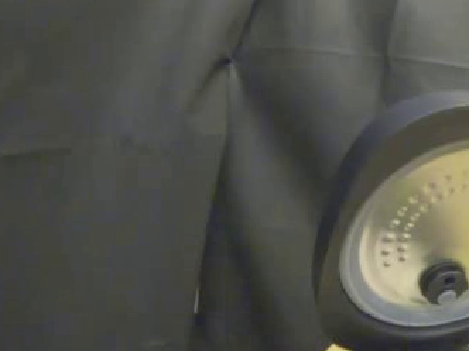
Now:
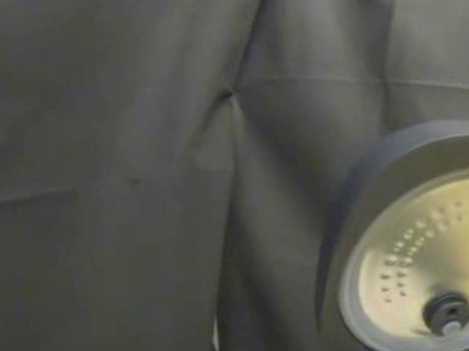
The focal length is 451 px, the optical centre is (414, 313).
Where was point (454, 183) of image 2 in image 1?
[462, 152]
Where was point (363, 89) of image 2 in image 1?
[365, 62]
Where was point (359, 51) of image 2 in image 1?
[364, 25]
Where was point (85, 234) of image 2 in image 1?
[75, 194]
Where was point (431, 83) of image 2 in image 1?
[432, 61]
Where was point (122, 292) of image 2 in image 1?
[108, 255]
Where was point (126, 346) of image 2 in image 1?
[108, 309]
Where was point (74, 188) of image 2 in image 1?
[67, 146]
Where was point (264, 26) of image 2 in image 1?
out of view
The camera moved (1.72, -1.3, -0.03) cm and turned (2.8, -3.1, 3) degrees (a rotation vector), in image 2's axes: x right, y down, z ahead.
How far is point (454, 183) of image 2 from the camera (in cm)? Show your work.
Match in image 1: (462, 152)
Lens distortion: too large to triangulate
Depth ≈ 30.0 cm
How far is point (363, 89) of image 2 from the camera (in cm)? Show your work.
Match in image 1: (365, 62)
Lens distortion: too large to triangulate
Depth ≈ 75.6 cm
